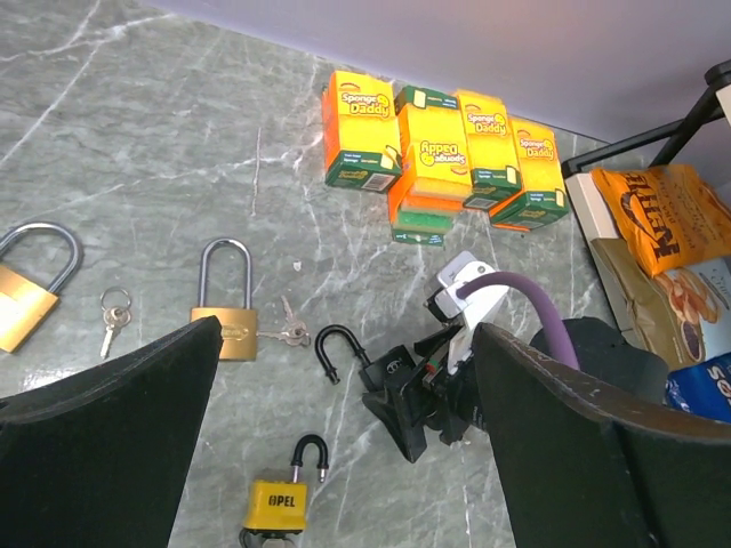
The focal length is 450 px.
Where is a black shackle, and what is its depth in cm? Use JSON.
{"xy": [331, 330], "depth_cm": 43.8}
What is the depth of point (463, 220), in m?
0.56
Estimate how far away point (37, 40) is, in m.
0.41
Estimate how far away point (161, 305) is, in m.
0.39
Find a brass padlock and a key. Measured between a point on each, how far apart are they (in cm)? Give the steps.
Brass padlock: pixel (237, 320), depth ≈ 39.6 cm
Key: pixel (118, 316), depth ≈ 37.0 cm
Difference across the image ≈ 9.3 cm
Depth difference = 39.6 - 37.0 = 2.6 cm
Straight-line distance = sqrt(difference across the image^2 + depth difference^2) = sqrt(9.3^2 + 2.6^2) = 9.7 cm
